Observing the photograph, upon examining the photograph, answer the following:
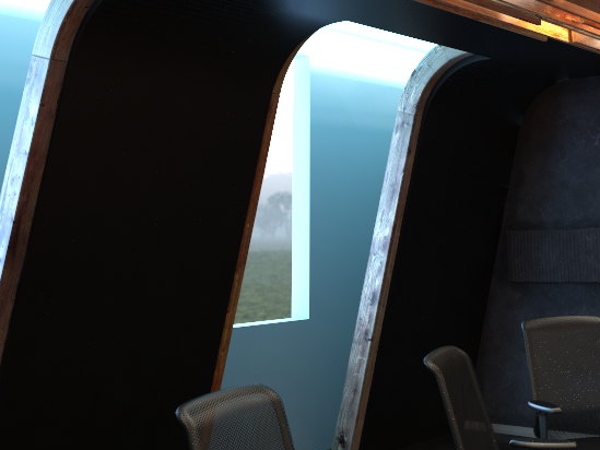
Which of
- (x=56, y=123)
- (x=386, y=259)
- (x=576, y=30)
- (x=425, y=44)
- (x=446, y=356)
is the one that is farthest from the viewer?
(x=425, y=44)

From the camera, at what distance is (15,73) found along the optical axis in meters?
6.33

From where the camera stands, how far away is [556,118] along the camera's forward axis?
336 inches

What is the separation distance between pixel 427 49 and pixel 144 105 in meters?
4.63

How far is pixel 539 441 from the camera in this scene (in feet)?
14.7

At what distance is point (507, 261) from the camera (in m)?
8.90

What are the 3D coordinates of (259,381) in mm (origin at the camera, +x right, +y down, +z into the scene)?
(-297, 1177, 7978)

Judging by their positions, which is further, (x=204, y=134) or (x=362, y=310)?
(x=362, y=310)

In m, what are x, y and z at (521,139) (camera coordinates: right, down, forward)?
(2.04, -0.76, 8.77)

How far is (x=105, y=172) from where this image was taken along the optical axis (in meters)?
5.56

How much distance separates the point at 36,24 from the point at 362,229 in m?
3.70

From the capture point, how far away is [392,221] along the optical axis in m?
7.72

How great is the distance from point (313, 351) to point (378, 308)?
0.88m

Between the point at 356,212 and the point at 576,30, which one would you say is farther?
the point at 356,212

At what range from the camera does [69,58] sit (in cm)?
520

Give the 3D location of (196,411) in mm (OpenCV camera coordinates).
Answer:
(-306, 544, 3150)

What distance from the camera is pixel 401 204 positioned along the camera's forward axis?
25.4ft

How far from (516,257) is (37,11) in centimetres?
473

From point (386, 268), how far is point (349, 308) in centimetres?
112

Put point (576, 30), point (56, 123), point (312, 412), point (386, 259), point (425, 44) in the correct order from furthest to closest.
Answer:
point (425, 44)
point (312, 412)
point (386, 259)
point (576, 30)
point (56, 123)

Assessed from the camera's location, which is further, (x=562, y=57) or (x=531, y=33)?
(x=562, y=57)

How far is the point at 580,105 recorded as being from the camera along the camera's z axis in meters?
8.37

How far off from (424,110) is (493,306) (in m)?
2.26
